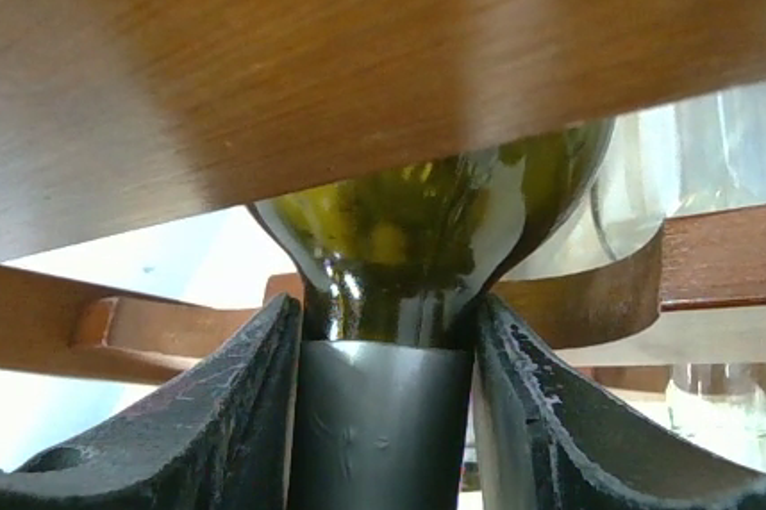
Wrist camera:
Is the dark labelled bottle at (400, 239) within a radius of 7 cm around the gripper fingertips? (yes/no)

Yes

